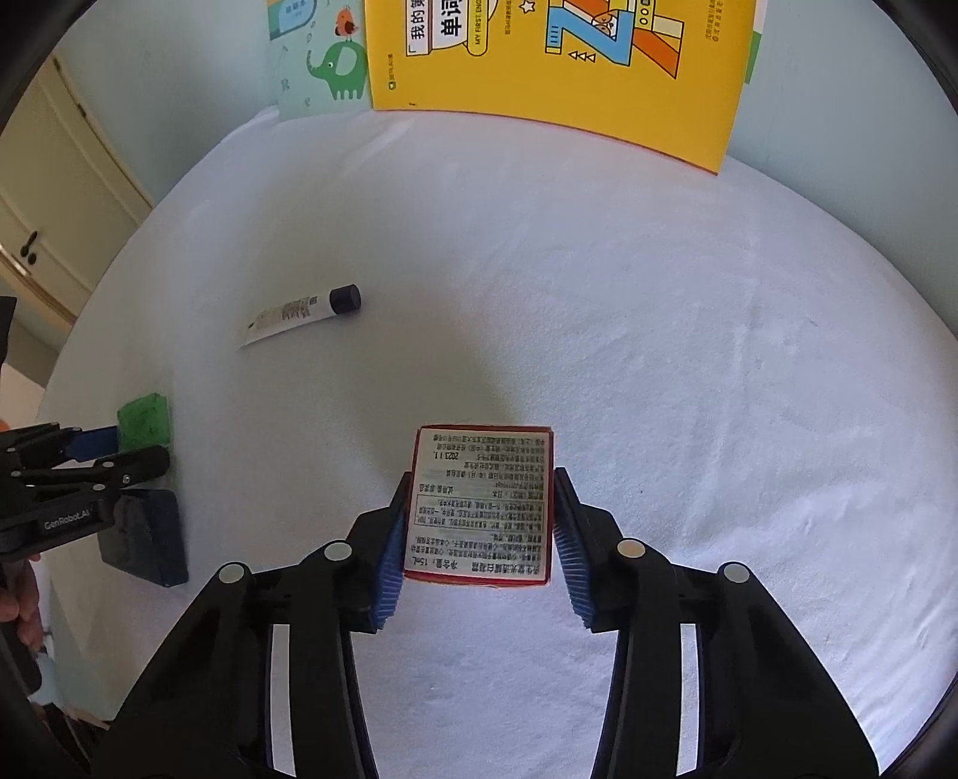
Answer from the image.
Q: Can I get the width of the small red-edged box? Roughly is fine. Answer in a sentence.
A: The small red-edged box measures 0.04 m across.
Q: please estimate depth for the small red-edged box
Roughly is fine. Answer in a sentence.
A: The depth of the small red-edged box is 0.10 m.
